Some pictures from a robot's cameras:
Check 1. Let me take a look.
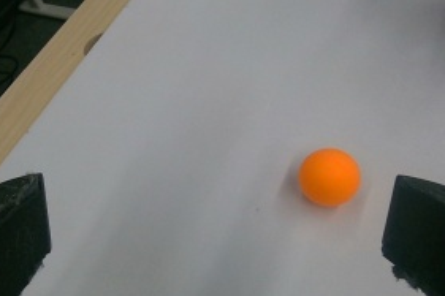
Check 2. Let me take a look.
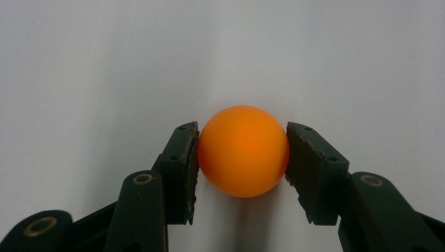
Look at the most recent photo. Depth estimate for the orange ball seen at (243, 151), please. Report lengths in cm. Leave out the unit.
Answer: 7.6
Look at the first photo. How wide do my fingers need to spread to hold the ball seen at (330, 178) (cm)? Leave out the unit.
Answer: 4.1
